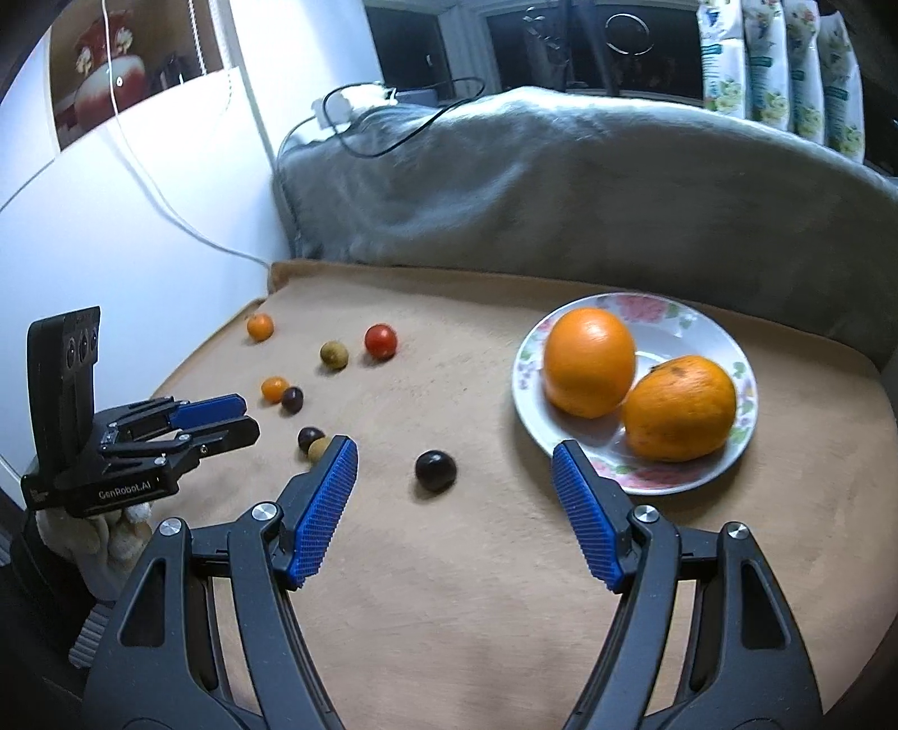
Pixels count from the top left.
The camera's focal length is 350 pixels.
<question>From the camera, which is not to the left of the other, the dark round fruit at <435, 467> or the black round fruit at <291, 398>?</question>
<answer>The dark round fruit</answer>
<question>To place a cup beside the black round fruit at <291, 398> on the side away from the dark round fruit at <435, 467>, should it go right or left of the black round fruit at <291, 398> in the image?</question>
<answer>Left</answer>
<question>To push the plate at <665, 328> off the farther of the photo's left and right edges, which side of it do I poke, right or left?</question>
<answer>Right</answer>
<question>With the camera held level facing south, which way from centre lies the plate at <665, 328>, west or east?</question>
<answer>West</answer>
